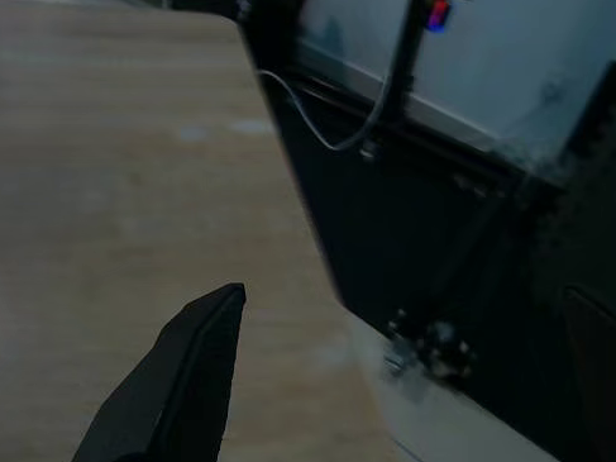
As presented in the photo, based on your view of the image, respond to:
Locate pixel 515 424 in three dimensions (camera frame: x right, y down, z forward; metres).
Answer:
(0.404, 0.377, 0.966)

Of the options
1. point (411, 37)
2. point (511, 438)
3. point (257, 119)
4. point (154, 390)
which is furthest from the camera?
point (411, 37)

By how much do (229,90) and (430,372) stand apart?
76.4 cm

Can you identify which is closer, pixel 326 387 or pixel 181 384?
pixel 181 384

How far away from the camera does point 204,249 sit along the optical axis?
0.266m

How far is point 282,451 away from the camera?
19.0 cm

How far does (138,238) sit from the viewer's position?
0.872 ft

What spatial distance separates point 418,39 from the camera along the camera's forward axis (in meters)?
1.303

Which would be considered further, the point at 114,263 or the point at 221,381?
the point at 114,263

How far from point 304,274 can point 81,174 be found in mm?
142

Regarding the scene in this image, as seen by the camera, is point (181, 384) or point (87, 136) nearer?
point (181, 384)

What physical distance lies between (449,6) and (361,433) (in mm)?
1208

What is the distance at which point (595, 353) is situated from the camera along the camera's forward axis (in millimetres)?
90

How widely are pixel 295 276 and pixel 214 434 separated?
0.174 meters

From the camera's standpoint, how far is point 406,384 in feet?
3.192

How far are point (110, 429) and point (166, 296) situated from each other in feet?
0.567

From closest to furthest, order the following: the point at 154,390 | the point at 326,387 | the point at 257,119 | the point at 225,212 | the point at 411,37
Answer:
the point at 154,390
the point at 326,387
the point at 225,212
the point at 257,119
the point at 411,37

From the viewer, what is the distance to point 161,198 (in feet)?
0.958

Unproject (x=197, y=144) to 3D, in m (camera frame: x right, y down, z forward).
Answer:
(-0.070, -0.055, 0.338)

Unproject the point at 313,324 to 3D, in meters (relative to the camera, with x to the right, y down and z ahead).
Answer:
(0.003, 0.044, 0.238)

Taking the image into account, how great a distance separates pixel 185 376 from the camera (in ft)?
0.249

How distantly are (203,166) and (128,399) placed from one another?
0.840 feet

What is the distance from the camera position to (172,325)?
91 mm
